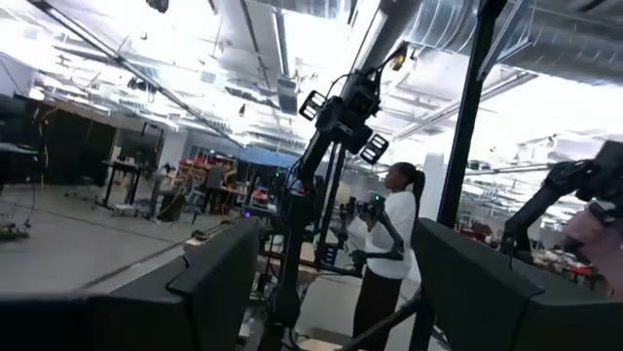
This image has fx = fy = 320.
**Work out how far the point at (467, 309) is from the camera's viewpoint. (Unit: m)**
0.08 meters

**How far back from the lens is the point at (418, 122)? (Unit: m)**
5.07 meters

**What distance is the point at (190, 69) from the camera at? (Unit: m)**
5.40 meters

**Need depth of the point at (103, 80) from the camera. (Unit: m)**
5.45 meters

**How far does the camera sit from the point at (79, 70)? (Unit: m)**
5.20 meters

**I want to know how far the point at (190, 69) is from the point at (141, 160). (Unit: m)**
1.79 meters

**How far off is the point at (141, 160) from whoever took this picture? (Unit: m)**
5.50 meters

